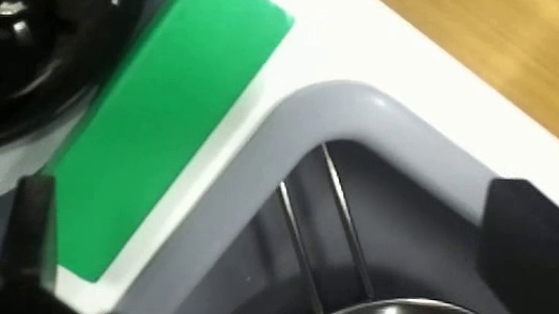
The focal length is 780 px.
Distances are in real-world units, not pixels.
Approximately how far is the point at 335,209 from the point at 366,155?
2.6 cm

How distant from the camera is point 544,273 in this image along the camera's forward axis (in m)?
0.15

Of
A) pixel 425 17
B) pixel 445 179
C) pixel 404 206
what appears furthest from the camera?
pixel 425 17

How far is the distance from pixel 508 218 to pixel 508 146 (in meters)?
0.09

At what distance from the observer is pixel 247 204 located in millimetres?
229

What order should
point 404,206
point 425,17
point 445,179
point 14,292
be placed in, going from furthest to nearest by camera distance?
point 425,17
point 404,206
point 445,179
point 14,292

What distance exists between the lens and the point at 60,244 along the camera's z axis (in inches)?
8.02

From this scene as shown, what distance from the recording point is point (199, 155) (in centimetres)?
22.2

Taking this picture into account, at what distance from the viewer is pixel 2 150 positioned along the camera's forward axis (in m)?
0.21

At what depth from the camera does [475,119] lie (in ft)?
0.78

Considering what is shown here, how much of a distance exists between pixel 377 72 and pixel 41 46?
93mm

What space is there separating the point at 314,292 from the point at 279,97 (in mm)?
108

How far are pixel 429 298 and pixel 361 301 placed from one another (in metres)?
0.03

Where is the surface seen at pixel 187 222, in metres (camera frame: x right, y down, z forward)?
(-0.027, 0.019, 0.227)

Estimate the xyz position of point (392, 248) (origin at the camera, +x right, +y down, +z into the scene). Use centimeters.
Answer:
(4.1, 3.4, 31.4)

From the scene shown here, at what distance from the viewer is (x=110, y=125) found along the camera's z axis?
0.20 meters

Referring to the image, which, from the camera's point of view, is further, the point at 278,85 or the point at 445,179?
the point at 445,179

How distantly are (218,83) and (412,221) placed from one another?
0.13 m

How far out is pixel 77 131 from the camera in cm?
19.9

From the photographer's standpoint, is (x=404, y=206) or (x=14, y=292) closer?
(x=14, y=292)

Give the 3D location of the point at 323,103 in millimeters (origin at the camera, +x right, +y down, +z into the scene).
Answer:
(12, -15, 223)

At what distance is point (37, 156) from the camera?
0.21 m

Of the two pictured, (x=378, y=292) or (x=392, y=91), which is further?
(x=378, y=292)
